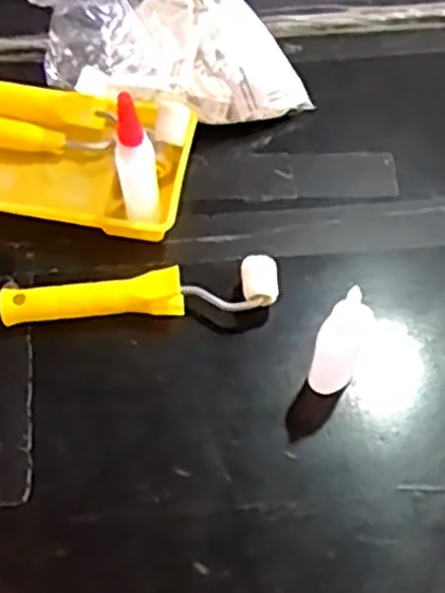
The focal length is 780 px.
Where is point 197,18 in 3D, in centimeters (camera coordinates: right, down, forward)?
(-2.1, -22.3, 64.5)

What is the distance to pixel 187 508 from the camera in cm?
51.7

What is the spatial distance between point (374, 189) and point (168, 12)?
0.725ft

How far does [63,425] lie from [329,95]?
35.1 cm

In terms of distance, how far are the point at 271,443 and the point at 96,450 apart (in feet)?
0.40

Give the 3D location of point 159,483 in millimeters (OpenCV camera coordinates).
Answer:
(-43, 128, 524)

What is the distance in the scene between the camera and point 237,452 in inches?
20.94

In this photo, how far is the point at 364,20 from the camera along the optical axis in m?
0.71

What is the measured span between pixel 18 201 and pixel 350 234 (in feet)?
0.86

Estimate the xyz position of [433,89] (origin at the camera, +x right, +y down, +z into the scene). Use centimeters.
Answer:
(17.8, -17.3, 66.8)

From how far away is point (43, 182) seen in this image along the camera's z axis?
0.63 m

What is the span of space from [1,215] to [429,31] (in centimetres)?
40.9

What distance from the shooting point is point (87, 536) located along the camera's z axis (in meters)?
0.51

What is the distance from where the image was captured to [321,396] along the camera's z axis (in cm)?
54.8

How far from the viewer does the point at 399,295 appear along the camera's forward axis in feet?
1.92

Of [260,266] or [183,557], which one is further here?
[260,266]

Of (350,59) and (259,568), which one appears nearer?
(259,568)

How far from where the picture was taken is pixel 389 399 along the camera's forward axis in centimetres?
54.8

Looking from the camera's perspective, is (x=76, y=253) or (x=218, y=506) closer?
(x=218, y=506)

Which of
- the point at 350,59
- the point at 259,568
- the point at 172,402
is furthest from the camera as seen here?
the point at 350,59

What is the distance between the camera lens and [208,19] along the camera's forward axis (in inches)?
24.90

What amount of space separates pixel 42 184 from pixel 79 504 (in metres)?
0.26

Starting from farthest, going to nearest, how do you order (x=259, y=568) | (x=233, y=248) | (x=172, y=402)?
1. (x=233, y=248)
2. (x=172, y=402)
3. (x=259, y=568)
